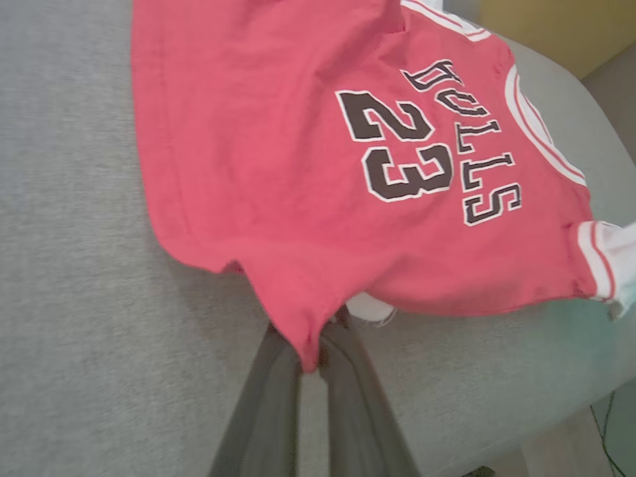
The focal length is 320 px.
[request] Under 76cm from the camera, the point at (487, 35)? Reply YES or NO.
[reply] YES
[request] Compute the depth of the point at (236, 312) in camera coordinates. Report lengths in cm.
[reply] about 16.4cm
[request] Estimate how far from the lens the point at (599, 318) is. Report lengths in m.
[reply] about 0.313m
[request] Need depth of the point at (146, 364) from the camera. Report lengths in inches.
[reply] about 5.6in
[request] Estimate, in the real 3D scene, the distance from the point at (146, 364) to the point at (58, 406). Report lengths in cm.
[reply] about 3.6cm
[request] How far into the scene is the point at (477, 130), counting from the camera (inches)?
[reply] about 11.2in
